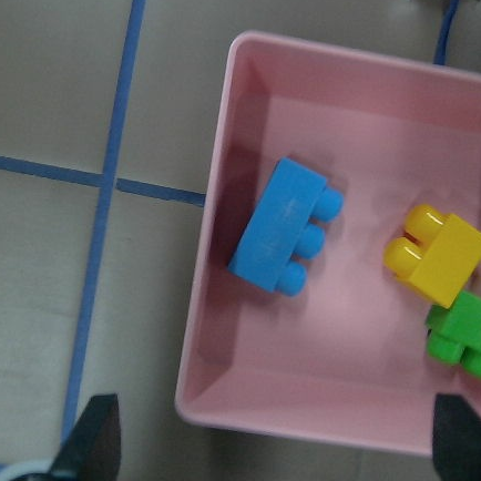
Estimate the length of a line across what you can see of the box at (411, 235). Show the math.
Actual size ~ 24.3 cm
Edge pixels: (381, 449), (435, 67)
Size in pixels = sqrt((435 - 381)**2 + (449 - 67)**2) = 386 px
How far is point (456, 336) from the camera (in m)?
0.40
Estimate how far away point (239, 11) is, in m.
0.41
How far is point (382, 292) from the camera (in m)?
0.43
